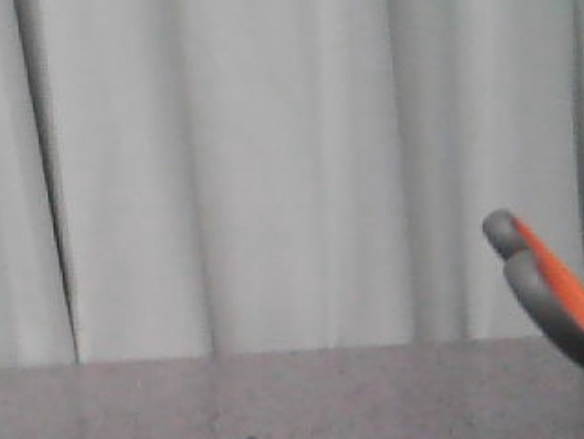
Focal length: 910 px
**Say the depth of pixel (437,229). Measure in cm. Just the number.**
72.6

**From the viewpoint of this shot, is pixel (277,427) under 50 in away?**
Yes

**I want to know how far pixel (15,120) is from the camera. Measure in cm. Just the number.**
64.6

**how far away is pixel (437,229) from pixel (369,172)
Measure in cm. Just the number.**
8.5

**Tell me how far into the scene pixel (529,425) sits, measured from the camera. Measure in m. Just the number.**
0.555

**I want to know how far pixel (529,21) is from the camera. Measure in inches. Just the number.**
27.3

